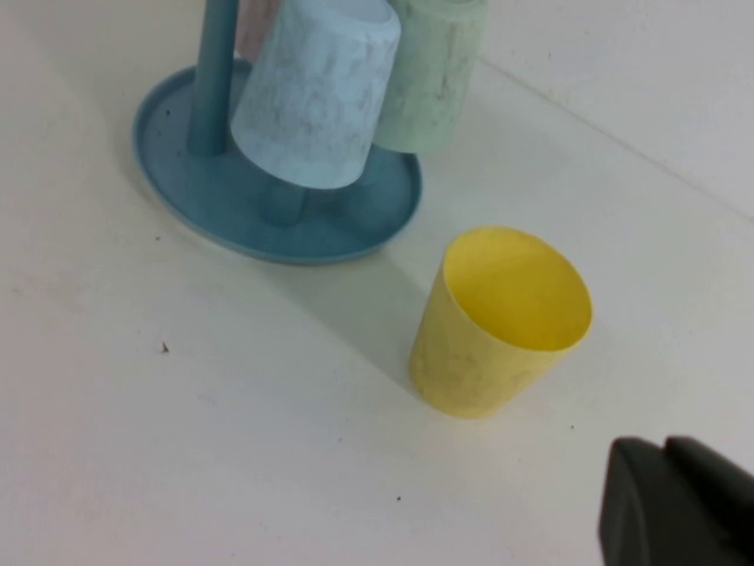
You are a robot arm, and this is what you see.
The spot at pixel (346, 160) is 7.7 centimeters above the table.
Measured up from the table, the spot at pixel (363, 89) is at 11.7 centimeters.
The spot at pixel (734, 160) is 3.3 centimeters above the table.
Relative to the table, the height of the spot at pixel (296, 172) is 6.9 centimeters.
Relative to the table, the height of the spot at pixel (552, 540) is 0.0 centimeters.
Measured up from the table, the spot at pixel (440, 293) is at 7.7 centimeters.
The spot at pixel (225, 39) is 8.2 centimeters above the table.
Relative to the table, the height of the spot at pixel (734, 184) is 1.5 centimeters.
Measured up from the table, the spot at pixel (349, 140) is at 9.0 centimeters.
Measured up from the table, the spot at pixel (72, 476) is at 0.0 centimeters.
